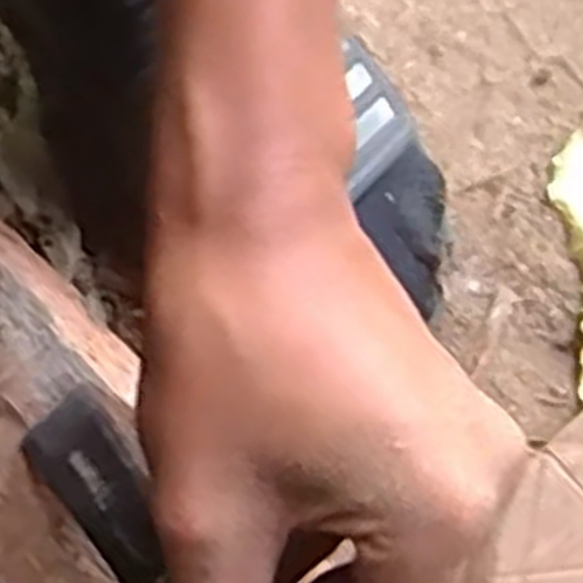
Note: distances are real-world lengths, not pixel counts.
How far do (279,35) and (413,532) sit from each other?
0.337ft

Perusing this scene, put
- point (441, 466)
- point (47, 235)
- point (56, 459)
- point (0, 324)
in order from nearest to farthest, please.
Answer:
1. point (441, 466)
2. point (56, 459)
3. point (0, 324)
4. point (47, 235)

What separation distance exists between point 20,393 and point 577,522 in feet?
0.627

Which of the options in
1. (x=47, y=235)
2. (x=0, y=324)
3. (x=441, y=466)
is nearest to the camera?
(x=441, y=466)

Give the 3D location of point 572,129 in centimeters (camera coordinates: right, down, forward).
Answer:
(11.8, -6.8, 46.8)

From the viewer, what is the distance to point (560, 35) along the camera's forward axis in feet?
1.593

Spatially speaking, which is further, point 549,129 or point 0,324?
point 549,129

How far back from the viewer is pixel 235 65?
0.229 m

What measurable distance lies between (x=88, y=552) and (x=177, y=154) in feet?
0.535

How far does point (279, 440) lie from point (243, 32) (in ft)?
0.268

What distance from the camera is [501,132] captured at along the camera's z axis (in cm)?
46.8

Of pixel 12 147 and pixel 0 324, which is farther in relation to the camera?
pixel 12 147

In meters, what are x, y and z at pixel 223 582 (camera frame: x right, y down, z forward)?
(-0.013, 0.058, 0.233)

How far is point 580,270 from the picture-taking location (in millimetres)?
450

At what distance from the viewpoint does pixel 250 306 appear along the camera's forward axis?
8.89 inches

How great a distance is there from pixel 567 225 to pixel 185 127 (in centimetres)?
26.0

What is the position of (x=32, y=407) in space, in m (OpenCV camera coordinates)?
(-0.082, 0.036, 0.367)

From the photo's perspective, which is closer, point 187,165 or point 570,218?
point 187,165

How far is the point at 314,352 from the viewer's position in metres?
0.224

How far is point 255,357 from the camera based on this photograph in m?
0.223

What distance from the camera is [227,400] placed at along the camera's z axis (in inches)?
8.87

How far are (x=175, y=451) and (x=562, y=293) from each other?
25.7cm

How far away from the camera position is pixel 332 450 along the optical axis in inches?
8.66
